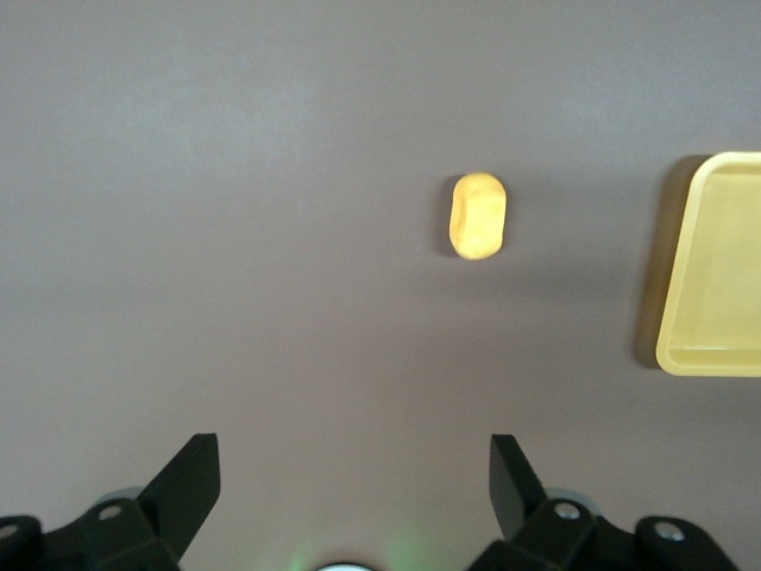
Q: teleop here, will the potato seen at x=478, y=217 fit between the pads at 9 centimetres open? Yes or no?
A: Yes
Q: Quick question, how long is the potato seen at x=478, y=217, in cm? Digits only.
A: 9.1
